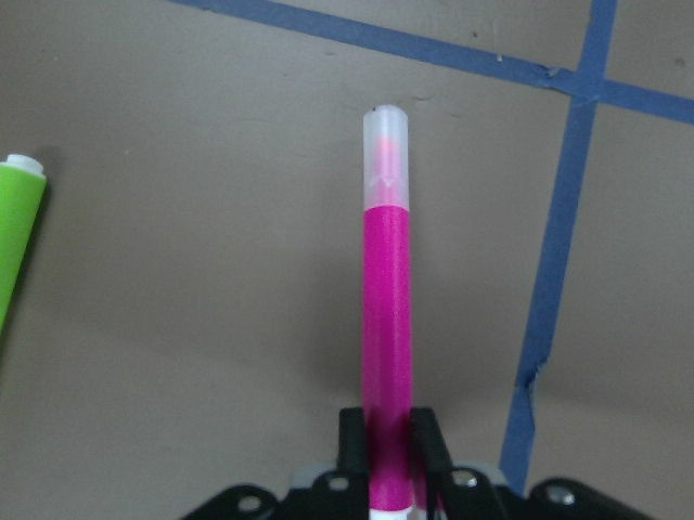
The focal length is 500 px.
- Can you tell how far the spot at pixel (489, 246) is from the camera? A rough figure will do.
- roughly 18 cm
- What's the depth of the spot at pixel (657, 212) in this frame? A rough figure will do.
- roughly 18 cm
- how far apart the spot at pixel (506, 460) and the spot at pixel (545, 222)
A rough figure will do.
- roughly 8 cm
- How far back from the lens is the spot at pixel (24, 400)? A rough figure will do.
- roughly 17 cm
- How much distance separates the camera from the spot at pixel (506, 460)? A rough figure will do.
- roughly 17 cm
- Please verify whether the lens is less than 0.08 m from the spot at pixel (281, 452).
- no
